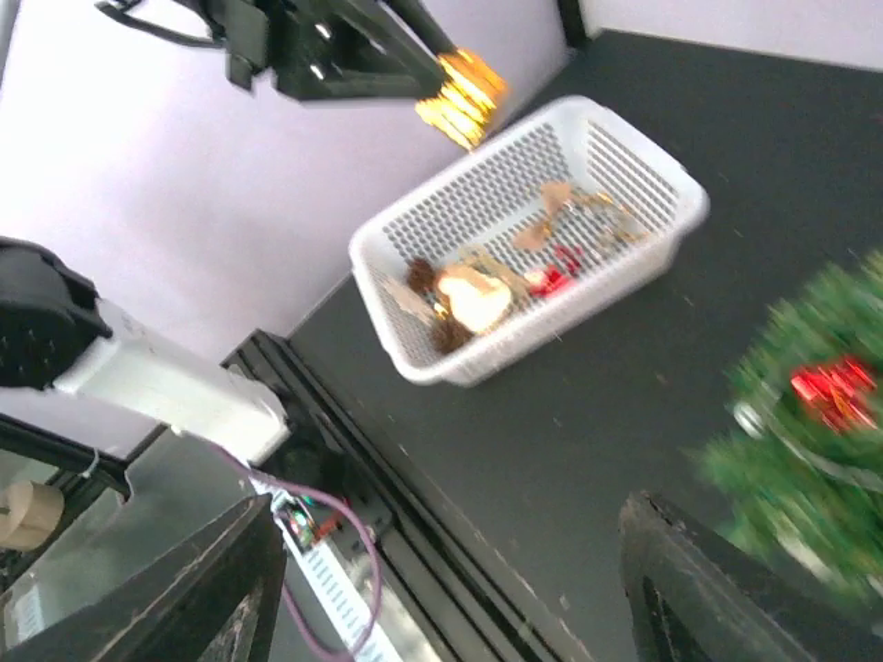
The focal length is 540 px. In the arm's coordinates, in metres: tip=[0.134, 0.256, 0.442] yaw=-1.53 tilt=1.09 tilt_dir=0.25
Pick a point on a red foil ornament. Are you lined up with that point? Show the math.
Red foil ornament: pixel (832, 392)
Going straight down, the gripper lands at: (656, 658)
Offset right in the image ≈ 0.123 m
Offset up in the image ≈ 0.099 m
Image right, in the arm's axes = (cos(yaw), sin(yaw)) = (cos(-1.53), sin(-1.53)) = (0.041, -0.999)
Image up, in the arm's axes = (-sin(yaw), cos(yaw)) = (0.999, 0.041)
Move = offset right × image right + offset up × image up = 0.123 × (0.041, -0.999) + 0.099 × (0.999, 0.041) = (0.104, -0.119) m
Target = tip + move = (0.134, 0.256) + (0.104, -0.119) = (0.238, 0.137) m
Distance to move = √(0.104² + (-0.119)²) = 0.158 m
Lined up (within 0.02 m)? 0.158 ≥ 0.02, so no
